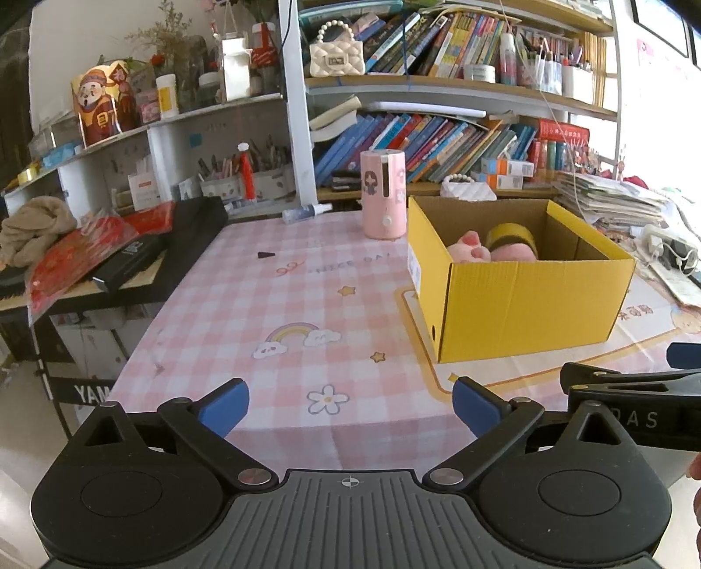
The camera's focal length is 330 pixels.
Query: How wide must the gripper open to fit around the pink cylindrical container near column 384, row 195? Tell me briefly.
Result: 0.081 meters or so.
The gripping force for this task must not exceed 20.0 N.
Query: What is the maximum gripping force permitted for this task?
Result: The maximum permitted gripping force is 20.0 N.
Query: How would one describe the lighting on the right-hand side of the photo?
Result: Very bright and overexposed
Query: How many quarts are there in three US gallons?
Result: Twelve quarts
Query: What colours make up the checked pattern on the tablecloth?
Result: Pink and white
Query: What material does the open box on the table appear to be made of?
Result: The open box appears to be made of cardboard.
